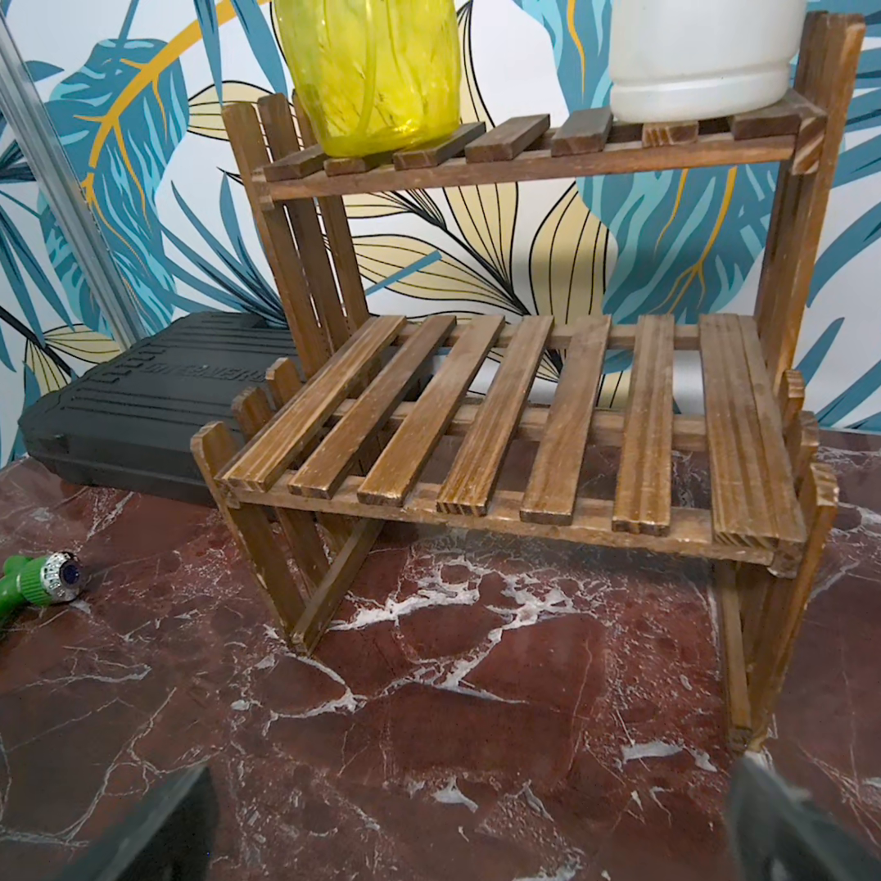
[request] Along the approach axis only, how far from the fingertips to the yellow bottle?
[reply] approx. 26 cm
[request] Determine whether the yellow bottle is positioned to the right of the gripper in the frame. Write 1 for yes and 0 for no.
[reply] 0
